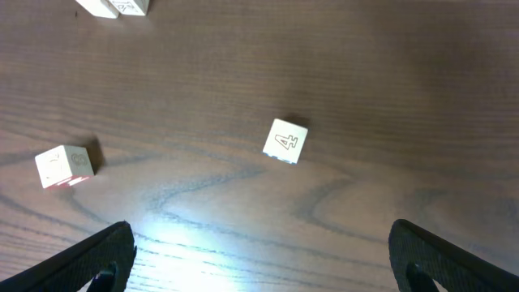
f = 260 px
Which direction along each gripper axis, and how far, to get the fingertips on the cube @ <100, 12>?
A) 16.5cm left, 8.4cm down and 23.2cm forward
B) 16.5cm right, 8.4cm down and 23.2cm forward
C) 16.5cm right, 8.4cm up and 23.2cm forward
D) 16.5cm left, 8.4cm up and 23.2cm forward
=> D) 16.5cm left, 8.4cm up and 23.2cm forward
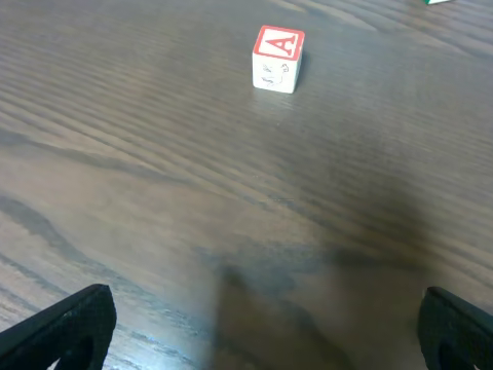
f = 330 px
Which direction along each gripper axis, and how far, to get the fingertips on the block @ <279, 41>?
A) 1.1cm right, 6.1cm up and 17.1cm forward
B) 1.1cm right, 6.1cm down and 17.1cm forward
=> A) 1.1cm right, 6.1cm up and 17.1cm forward
